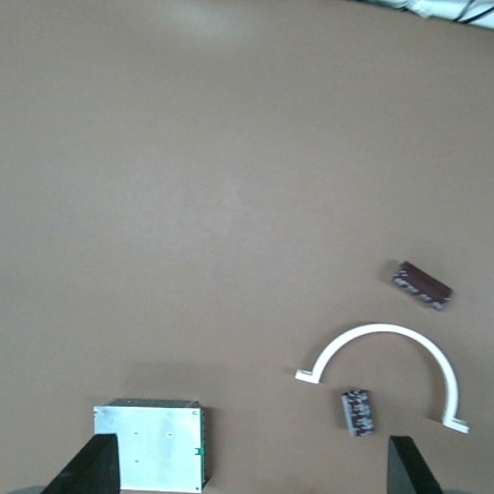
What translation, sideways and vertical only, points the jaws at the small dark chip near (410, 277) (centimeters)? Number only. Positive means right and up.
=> [15.3, 4.3]
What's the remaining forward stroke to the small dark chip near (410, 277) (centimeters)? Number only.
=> 35.1
